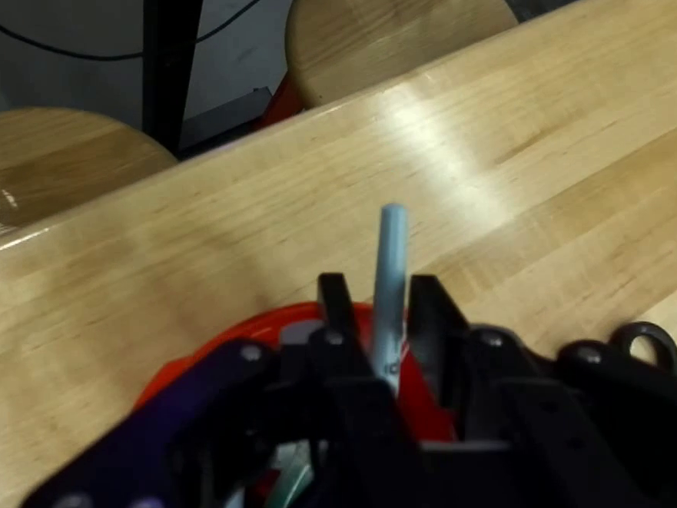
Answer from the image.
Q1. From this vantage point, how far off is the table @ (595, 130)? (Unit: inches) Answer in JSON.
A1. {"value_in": 13.7}

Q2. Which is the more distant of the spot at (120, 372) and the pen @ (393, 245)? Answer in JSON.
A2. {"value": "spot at (120, 372)"}

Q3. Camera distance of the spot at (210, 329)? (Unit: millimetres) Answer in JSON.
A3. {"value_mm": 254}

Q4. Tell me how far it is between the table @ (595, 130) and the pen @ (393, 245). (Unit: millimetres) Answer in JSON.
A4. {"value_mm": 227}

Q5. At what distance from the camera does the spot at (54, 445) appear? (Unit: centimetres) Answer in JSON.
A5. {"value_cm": 22.2}

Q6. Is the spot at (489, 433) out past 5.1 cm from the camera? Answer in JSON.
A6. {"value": true}

